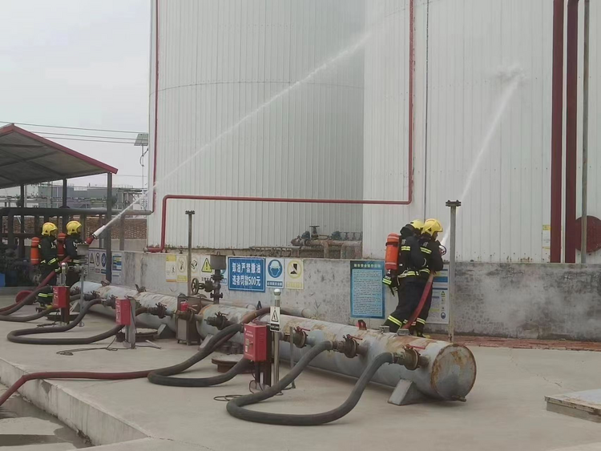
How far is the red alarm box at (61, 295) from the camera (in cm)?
1268.0
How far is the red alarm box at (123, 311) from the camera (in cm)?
1051.6
